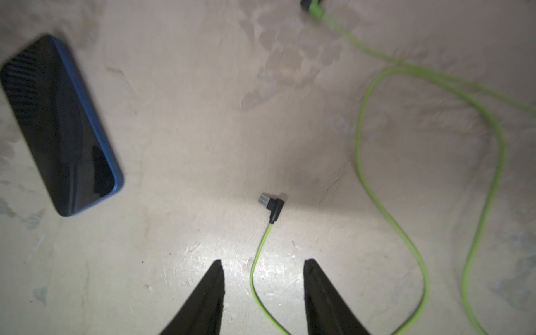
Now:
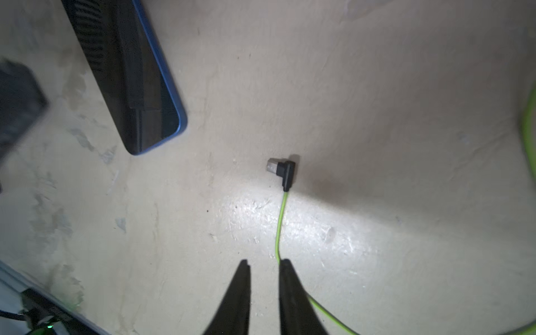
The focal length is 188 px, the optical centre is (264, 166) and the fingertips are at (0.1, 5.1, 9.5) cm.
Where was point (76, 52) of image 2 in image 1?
[7, 121]
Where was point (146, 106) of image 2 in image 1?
[83, 159]
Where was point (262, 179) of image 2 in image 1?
[192, 225]
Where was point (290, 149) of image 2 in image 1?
[212, 198]
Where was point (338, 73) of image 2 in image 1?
[240, 142]
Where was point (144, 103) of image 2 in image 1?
[81, 156]
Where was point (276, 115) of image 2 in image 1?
[200, 173]
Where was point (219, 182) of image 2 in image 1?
[154, 232]
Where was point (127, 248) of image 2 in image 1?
[46, 322]
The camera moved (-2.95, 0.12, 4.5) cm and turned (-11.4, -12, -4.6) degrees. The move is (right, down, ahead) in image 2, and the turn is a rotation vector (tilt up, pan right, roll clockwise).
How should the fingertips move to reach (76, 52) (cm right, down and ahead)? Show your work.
Match in image 1: (7, 121)
Lens distortion: small, but non-square pixels can throw off triangulation
Depth by eye ≈ 18.4 cm
Right of the camera ≈ -18.5 cm
Down from the camera ≈ -10.5 cm
Offset = (right, down, depth) − fingertips = (-18.5, -10.5, 18.4) − (0.1, 5.1, 9.5) = (-18.6, -15.6, 8.9) cm
If I closed now, would that point be between the fingertips? no
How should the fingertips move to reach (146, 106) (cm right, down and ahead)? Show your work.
Match in image 1: (83, 159)
Lens distortion: small, but non-square pixels can throw off triangulation
Depth by eye ≈ 16.1 cm
Right of the camera ≈ -10.2 cm
Down from the camera ≈ -4.8 cm
Offset = (right, down, depth) − fingertips = (-10.2, -4.8, 16.1) − (0.1, 5.1, 9.5) = (-10.3, -9.9, 6.6) cm
If I closed now, would that point be between the fingertips? no
